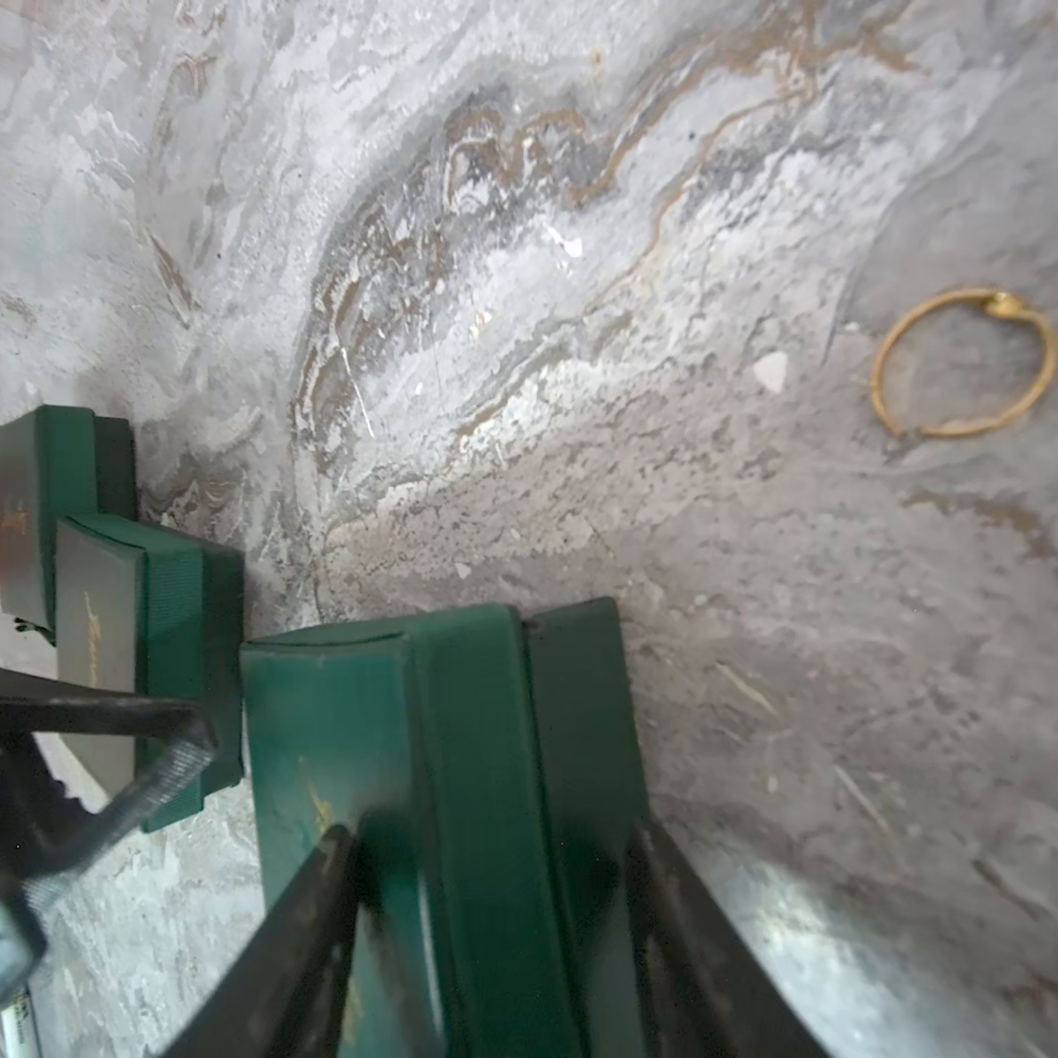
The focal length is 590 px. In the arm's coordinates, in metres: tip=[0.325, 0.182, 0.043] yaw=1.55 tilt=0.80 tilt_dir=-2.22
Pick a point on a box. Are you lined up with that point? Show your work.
Box: at (475, 733)
Where the gripper would land if lowered straight down: (504, 859)
Gap right in the picture: about 0.000 m
Gap up in the picture: about 0.021 m
Picture right, in the arm's axes = (cos(yaw), sin(yaw)) = (cos(1.55), sin(1.55)) = (0.021, 1.000)
Picture up, in the arm's axes = (-sin(yaw), cos(yaw)) = (-1.000, 0.021)
Move = gap right * picture right + gap up * picture up = 0.000 * (0.021, 1.000) + 0.021 * (-1.000, 0.021) = (-0.021, 0.000) m
New position = tip + move = (0.325, 0.182) + (-0.021, 0.000) = (0.304, 0.182) m
Length of the move = sqrt((-0.021)^2 + 0.000^2) = 0.021 m
Lined up (within 0.02 m)? 0.021 >= 0.02, so no
